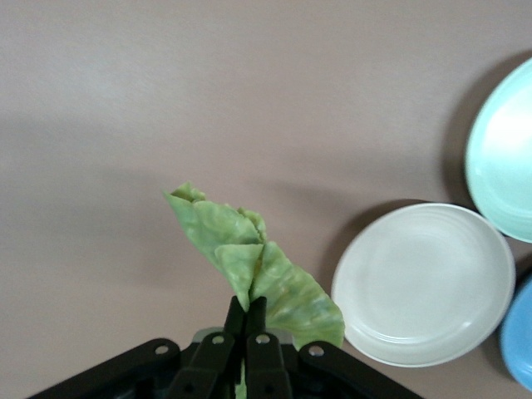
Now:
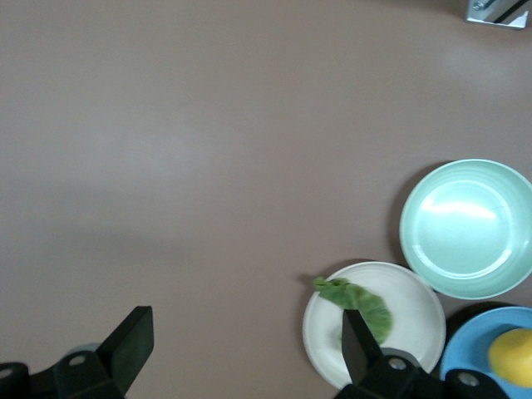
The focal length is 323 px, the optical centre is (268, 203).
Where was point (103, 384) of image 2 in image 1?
on the gripper
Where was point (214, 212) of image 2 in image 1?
[198, 145]
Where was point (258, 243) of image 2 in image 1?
[265, 186]
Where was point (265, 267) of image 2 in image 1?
[276, 217]
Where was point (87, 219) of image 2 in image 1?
[9, 168]
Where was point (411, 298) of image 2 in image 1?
[471, 245]
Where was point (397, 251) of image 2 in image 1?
[459, 185]
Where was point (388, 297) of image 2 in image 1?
[440, 245]
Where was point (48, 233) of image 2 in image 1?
out of view
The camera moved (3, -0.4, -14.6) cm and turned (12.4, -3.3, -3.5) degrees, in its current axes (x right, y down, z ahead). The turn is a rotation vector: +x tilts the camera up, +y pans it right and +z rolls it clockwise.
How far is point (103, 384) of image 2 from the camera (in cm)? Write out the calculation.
In image 1: it moves with the camera, so can't triangulate
Depth ≈ 9.4 cm
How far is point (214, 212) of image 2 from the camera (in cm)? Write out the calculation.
In image 1: (198, 145)
Lens distortion: small
Corrected for the turn = (198, 145) rotated by (-12.4, 3.3, 3.5) degrees = (220, 212)
Shift in x = 220 - 214 = 6 px, too small to triangulate
Depth ≈ 49.1 cm
